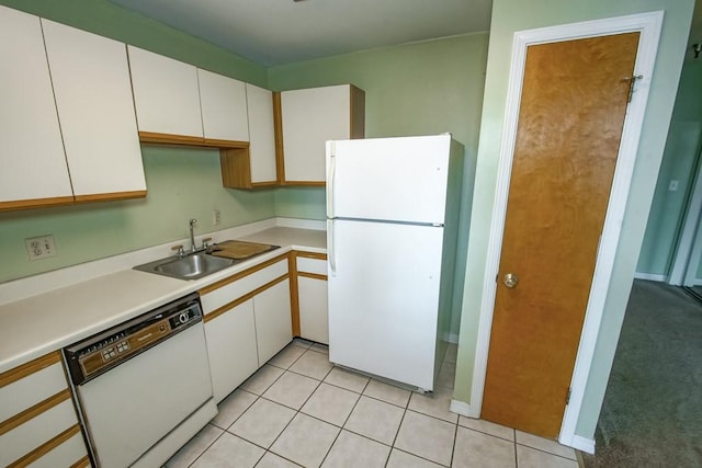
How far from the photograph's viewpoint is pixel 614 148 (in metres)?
1.32

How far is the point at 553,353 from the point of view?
5.27 feet

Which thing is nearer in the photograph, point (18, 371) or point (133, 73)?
point (18, 371)

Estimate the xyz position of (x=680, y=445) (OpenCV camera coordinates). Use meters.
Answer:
(1.87, 1.20, 1.66)

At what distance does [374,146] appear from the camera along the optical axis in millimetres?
1806

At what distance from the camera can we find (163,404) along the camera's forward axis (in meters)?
1.50

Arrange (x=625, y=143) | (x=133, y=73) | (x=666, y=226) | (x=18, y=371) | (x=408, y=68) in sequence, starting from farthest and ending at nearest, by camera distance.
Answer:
(x=666, y=226) → (x=408, y=68) → (x=133, y=73) → (x=625, y=143) → (x=18, y=371)

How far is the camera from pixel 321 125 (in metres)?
2.45

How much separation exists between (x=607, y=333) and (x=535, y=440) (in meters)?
0.76

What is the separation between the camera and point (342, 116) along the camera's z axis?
7.80ft

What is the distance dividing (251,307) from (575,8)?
7.77 ft

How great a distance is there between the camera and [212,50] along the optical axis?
2295 millimetres

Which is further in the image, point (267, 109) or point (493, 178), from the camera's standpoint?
point (267, 109)

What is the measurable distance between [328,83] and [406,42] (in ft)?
2.44

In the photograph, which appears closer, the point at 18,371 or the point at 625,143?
the point at 18,371

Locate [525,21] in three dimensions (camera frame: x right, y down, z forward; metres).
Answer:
(0.81, -0.98, 1.36)

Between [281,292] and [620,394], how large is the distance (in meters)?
2.53

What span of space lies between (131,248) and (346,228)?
54.8 inches

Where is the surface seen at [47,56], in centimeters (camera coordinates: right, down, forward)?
(-128, -75, 125)

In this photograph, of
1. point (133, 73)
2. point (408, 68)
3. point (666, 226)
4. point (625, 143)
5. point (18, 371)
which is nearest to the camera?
point (18, 371)

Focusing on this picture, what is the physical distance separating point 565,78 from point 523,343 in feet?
4.49

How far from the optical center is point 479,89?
2.21m

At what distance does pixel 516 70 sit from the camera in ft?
4.62
